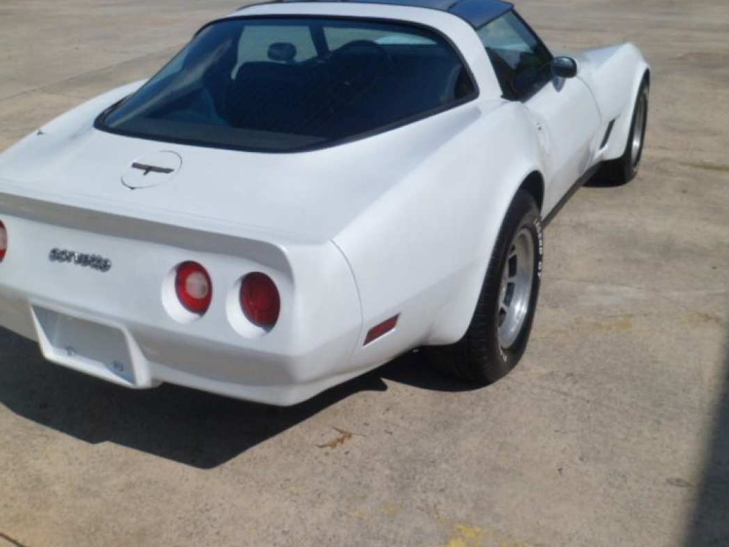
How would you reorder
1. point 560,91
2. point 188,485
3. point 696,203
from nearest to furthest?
point 188,485 < point 560,91 < point 696,203

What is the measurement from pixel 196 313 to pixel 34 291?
0.62m

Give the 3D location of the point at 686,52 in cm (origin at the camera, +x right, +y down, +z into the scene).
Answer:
(393, -270, 1128)

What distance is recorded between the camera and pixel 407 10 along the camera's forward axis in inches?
153

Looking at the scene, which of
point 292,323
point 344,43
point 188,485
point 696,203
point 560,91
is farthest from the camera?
point 696,203

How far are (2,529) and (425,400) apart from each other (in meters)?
1.54

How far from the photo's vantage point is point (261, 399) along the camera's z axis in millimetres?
2737

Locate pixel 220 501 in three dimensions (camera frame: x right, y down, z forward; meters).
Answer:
(-0.46, 0.73, 2.97)

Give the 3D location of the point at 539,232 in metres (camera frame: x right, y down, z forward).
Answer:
(0.71, -0.17, 3.78)

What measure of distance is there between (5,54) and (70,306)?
10.1m

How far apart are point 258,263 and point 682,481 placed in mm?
1559

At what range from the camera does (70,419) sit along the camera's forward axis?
11.3 feet

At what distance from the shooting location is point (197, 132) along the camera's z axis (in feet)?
11.0

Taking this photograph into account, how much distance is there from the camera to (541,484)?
3016 millimetres

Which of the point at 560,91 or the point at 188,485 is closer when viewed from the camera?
the point at 188,485

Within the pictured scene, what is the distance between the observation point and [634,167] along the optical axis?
6182 mm

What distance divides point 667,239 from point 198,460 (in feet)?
10.1

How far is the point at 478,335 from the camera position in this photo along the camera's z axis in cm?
332

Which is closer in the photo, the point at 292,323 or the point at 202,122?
the point at 292,323

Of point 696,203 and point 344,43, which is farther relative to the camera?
point 696,203

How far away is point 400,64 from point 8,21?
45.1 feet

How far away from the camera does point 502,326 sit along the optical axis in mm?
3687

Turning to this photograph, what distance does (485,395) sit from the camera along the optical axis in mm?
3540
